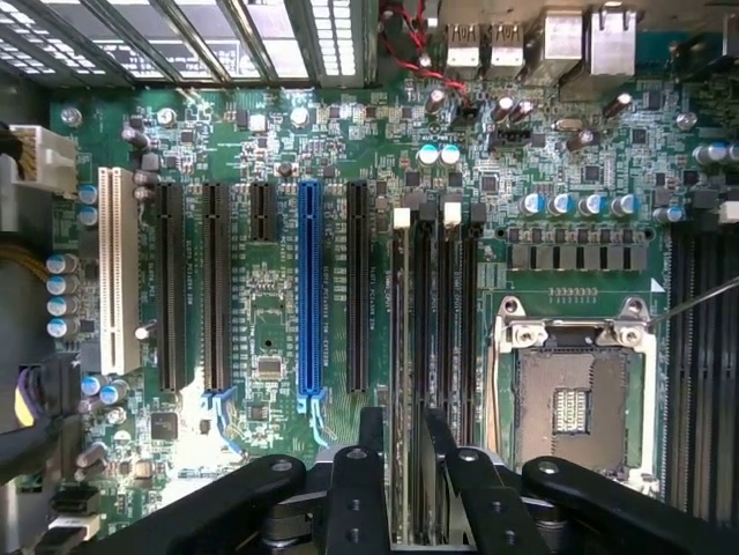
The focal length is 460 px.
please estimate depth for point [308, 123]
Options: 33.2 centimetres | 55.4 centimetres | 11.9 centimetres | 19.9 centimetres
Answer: 19.9 centimetres
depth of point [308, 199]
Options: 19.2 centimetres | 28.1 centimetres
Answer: 19.2 centimetres
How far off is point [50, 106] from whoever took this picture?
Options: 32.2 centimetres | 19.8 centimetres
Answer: 19.8 centimetres
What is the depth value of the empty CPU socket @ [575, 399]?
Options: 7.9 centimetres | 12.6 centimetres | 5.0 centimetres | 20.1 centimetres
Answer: 20.1 centimetres
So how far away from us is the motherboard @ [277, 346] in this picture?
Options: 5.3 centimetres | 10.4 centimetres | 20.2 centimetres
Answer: 20.2 centimetres
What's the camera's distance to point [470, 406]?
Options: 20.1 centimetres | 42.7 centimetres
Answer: 20.1 centimetres
